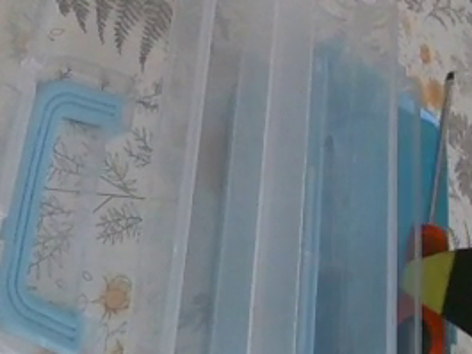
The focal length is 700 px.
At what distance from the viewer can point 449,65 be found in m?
0.720

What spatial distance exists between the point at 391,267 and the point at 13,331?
169mm

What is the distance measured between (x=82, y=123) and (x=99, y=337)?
10.7cm

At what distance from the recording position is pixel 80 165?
1.127ft

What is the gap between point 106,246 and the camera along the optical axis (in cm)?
34.9

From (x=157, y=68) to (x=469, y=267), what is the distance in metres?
0.197

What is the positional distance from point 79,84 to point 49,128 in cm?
3.3

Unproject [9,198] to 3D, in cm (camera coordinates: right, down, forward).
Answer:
(-10.4, 1.0, 30.8)

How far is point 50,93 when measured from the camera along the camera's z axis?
0.336 metres

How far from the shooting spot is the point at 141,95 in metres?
0.384

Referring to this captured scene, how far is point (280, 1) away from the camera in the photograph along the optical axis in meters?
0.303

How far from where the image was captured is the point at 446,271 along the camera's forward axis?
0.392 metres

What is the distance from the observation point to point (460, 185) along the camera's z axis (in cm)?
69.2

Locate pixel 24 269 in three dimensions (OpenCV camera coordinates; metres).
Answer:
(-0.096, 0.043, 0.308)
